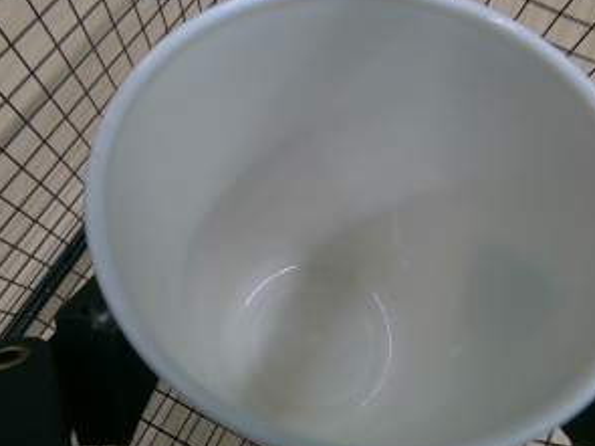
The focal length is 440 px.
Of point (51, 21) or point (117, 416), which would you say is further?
point (51, 21)

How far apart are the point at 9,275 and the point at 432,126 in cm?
21.2

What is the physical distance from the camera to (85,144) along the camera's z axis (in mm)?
231

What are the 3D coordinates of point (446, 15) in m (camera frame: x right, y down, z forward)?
(0.021, -0.029, 0.061)

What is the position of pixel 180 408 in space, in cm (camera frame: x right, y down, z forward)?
(-5.1, 8.1, 19.0)

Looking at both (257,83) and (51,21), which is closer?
(257,83)

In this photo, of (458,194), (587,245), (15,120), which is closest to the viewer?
(587,245)

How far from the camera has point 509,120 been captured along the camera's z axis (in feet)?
0.215

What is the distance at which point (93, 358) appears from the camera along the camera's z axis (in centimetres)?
6.9

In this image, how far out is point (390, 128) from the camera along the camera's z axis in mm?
79

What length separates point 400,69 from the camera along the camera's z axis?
0.070 metres

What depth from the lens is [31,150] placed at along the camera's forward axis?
0.232 meters

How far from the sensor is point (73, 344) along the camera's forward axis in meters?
0.069

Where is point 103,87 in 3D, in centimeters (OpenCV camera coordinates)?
(-11.1, -7.8, 25.0)

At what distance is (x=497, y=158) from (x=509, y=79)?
0.041 ft

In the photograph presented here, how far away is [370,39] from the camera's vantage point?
67 mm

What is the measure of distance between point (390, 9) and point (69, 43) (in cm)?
25.8

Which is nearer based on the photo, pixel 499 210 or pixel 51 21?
pixel 499 210

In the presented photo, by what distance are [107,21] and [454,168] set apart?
0.267 meters

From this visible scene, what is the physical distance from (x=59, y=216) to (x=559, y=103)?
0.733 ft

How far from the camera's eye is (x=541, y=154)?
0.208 feet

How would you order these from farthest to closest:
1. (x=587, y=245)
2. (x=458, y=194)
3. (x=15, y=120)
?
(x=15, y=120)
(x=458, y=194)
(x=587, y=245)
